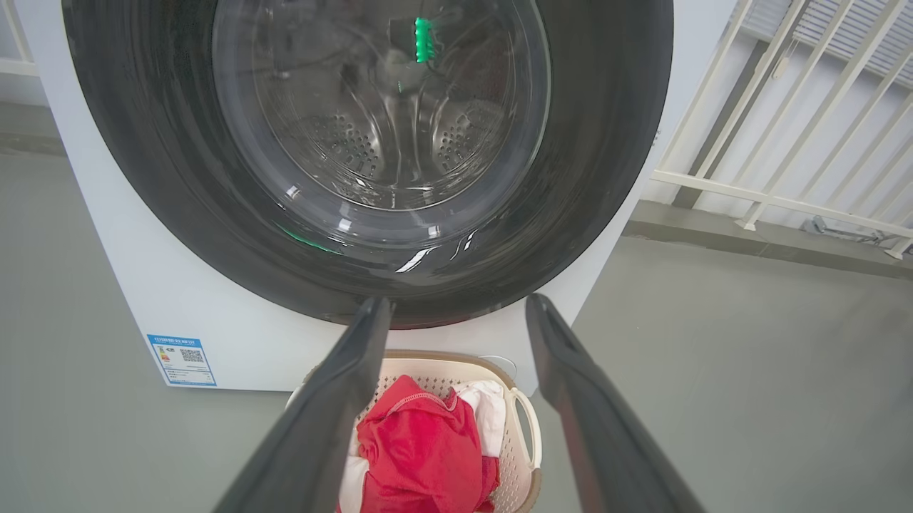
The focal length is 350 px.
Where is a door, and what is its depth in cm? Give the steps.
Position in the image: (605, 142)
Opposite edges: (118, 164), (642, 164)
Apparent size = 642 - 118 = 524 px
Physical size ≈ 47.8 cm
Depth = focal length × physical size / apparent size = 350 × 47.8 / 524 = 31.9 cm
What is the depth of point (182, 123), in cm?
29.6
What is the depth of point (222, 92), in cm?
30.8
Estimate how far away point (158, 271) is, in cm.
40.3
